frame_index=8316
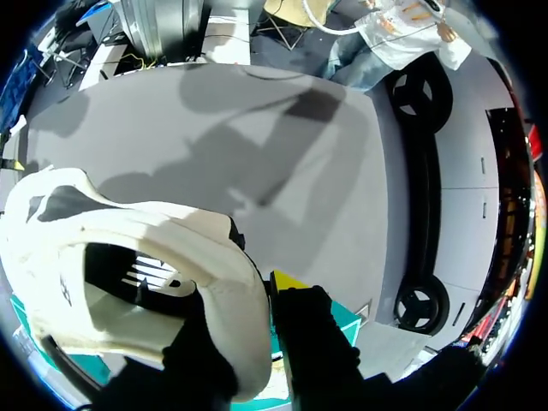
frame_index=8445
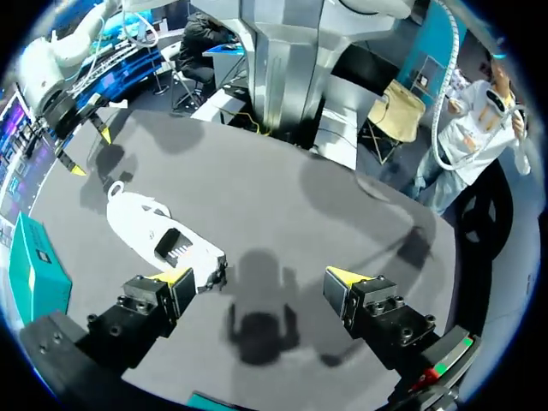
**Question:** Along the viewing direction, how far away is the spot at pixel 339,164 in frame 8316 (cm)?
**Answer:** 44.4cm.

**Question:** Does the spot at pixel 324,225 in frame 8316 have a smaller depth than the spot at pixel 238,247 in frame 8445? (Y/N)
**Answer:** N.

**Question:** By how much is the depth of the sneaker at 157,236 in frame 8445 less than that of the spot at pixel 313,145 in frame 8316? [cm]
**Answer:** 19.1cm.

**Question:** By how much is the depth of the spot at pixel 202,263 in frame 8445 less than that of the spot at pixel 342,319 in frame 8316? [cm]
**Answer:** 8.5cm.

